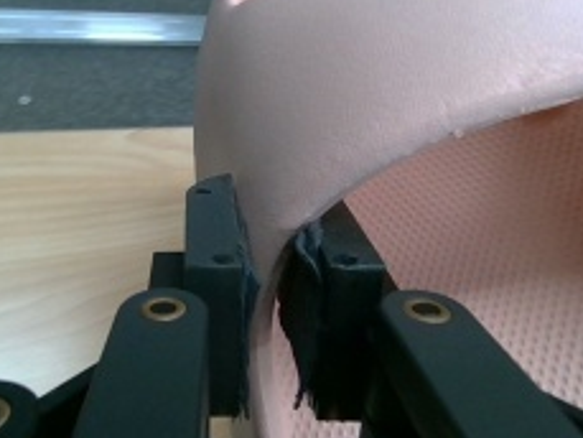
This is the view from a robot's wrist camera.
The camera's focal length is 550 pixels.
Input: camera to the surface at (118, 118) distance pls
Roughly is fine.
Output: 112 centimeters
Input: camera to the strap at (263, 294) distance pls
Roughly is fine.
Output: 9 centimeters
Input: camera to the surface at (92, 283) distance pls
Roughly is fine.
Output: 32 centimeters
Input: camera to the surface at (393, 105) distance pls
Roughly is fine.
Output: 9 centimeters
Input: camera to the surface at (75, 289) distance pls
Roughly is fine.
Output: 32 centimeters
